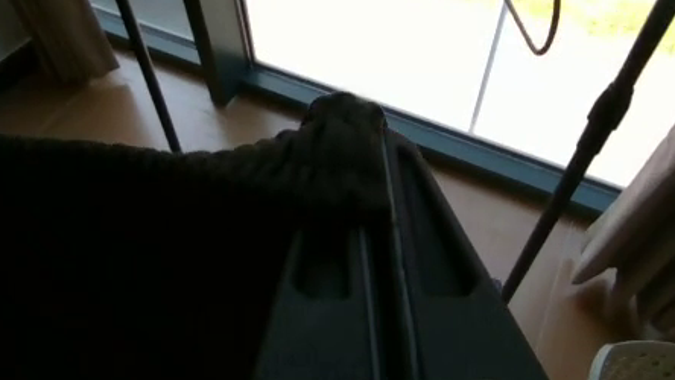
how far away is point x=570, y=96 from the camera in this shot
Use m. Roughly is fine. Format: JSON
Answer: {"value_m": 1.2}
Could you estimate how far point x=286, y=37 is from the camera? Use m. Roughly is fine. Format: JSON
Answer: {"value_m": 1.5}
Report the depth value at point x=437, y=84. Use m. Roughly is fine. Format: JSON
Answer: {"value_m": 1.4}
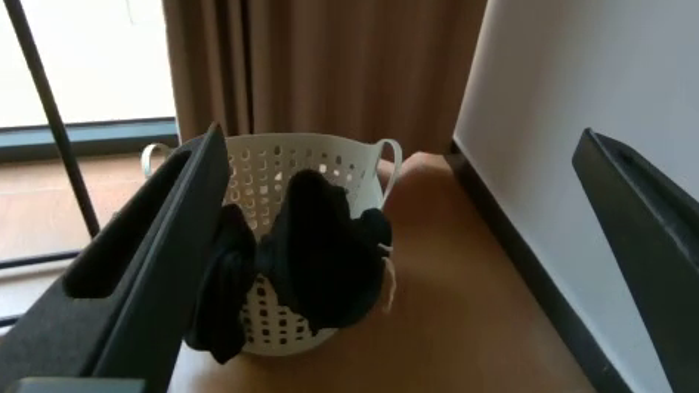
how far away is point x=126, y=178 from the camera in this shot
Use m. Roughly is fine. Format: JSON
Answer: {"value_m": 1.3}
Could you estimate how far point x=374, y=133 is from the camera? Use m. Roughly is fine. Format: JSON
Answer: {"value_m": 1.4}
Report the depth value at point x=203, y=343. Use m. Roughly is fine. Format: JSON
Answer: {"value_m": 0.8}
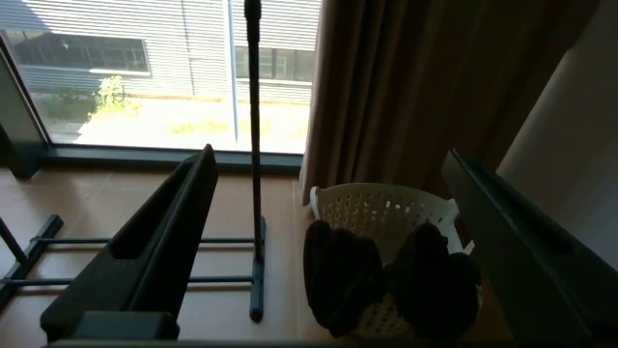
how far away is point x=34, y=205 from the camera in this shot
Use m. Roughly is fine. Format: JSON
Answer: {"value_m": 1.3}
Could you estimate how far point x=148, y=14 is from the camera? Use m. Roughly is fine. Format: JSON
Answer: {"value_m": 1.2}
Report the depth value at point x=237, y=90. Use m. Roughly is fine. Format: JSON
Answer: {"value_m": 1.4}
